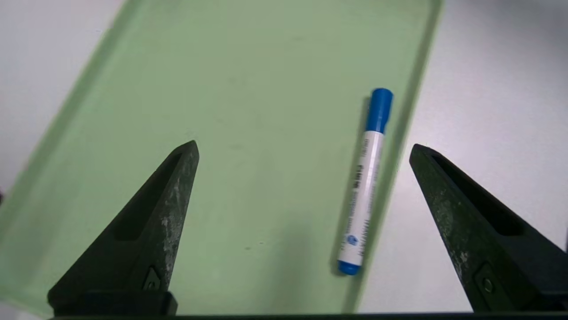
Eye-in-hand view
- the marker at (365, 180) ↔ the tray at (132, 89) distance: 8.3 in.
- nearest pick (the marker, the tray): The marker.
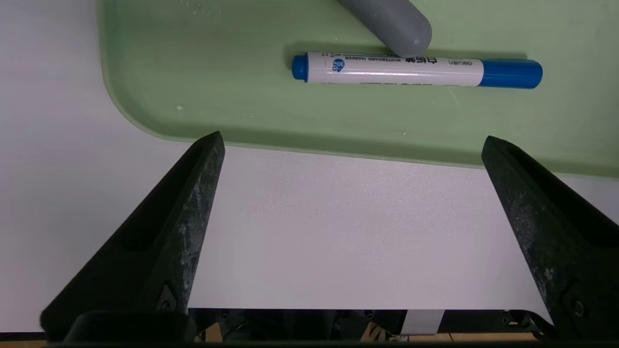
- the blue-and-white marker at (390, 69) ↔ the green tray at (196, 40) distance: 4.1 in.
